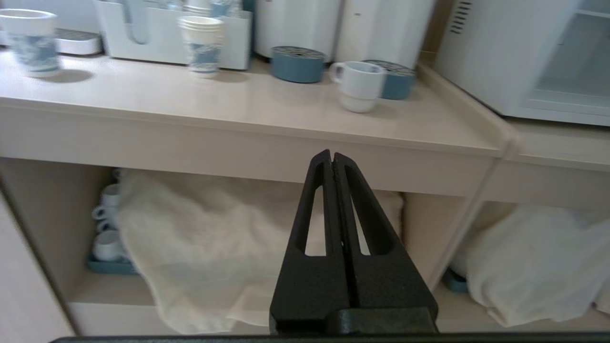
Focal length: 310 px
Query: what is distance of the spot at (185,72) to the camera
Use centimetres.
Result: 61.9 centimetres from the camera.
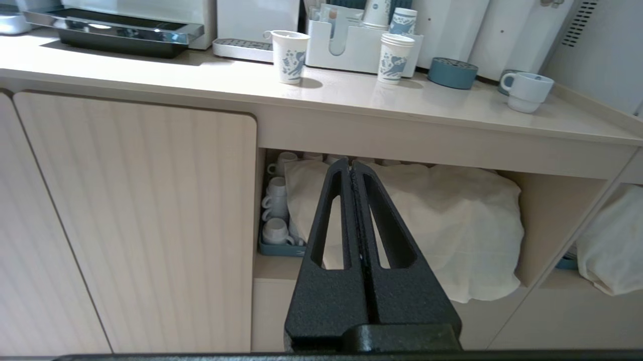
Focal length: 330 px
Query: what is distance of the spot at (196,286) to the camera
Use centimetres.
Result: 83.8 centimetres from the camera.
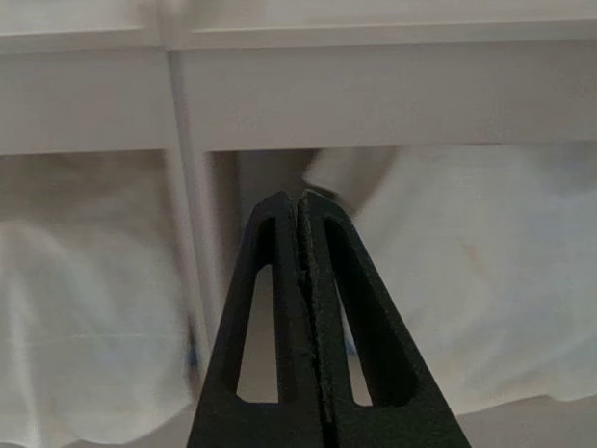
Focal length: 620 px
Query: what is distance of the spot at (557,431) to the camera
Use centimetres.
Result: 81.4 centimetres from the camera.
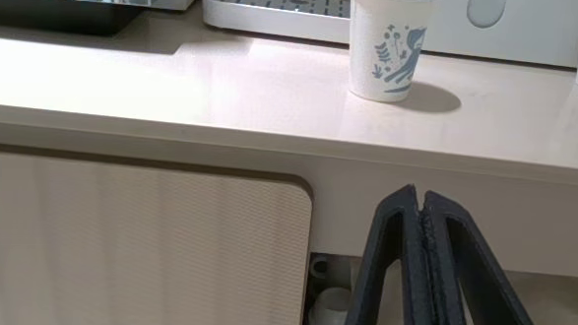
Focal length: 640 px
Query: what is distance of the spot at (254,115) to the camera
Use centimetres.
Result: 50.6 centimetres from the camera.
